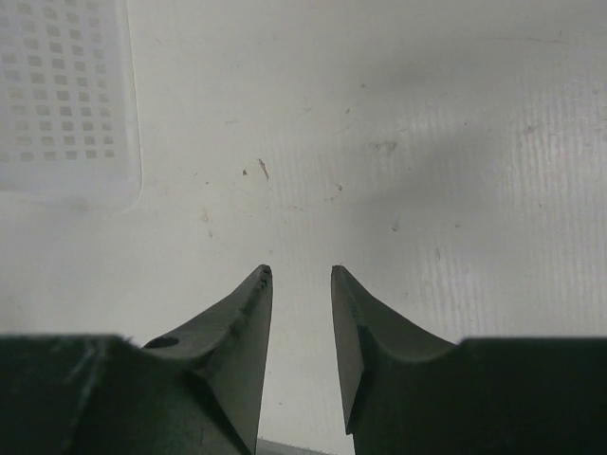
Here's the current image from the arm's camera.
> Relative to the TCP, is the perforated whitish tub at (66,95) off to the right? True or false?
False
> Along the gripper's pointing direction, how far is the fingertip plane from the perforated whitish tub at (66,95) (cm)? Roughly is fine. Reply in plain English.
To be level with the perforated whitish tub at (66,95), the gripper must still advance 21 centimeters.
